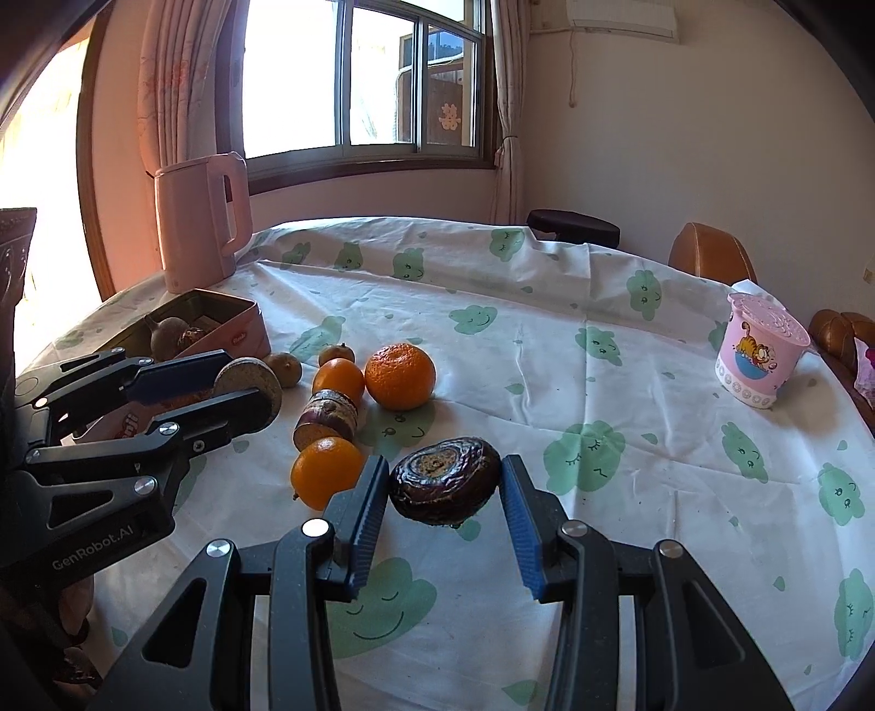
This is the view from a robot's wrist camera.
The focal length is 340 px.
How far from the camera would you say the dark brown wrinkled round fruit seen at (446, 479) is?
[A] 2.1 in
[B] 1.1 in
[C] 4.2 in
C

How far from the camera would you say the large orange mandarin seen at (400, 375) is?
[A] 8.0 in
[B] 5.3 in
A

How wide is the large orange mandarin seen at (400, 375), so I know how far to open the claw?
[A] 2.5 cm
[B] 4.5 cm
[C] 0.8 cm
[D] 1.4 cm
B

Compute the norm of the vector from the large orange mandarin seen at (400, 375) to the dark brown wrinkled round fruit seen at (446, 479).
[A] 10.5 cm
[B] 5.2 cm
A

